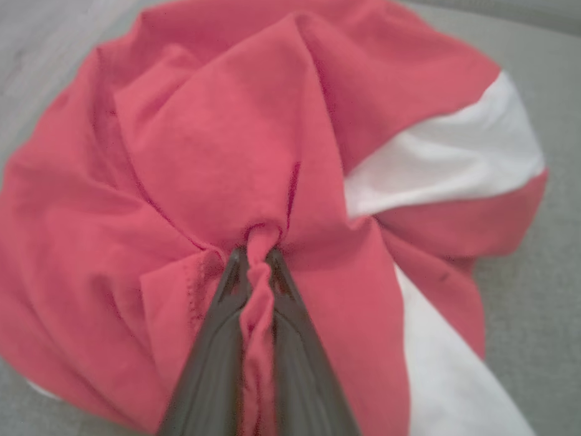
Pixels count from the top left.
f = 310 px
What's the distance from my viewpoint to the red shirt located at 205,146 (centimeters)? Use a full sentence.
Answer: The red shirt located at 205,146 lies at roughly 9.6 cm from the camera.
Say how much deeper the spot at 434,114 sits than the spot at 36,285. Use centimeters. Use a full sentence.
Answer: Seen from the camera, the spot at 434,114 lies further off than the spot at 36,285 by about 2.8 cm.
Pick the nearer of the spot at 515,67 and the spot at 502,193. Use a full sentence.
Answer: Between the spot at 515,67 and the spot at 502,193, the one that comes first in depth is the spot at 502,193.
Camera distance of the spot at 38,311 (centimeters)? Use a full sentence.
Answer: The spot at 38,311 lies at roughly 7.9 cm from the camera.
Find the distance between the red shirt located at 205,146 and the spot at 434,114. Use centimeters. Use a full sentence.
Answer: A string stretched from the red shirt located at 205,146 to the spot at 434,114 would measure 7.8 cm.
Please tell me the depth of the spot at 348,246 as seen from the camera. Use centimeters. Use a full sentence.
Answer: Seen from the camera, the spot at 348,246 lies at a depth of 9.5 cm.
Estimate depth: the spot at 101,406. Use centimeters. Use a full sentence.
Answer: As far as I can tell, the spot at 101,406 is 8.2 cm from the camera.
